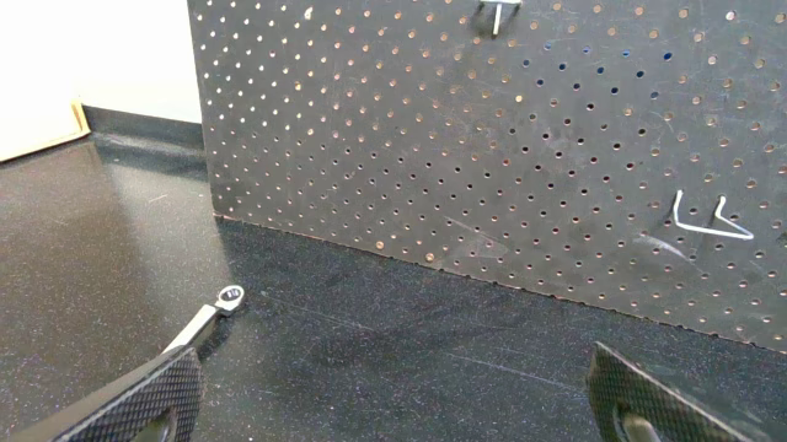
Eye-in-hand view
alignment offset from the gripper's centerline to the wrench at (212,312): Left: 147 millimetres, down: 128 millimetres.
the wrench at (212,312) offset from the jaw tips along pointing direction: 166 millimetres.
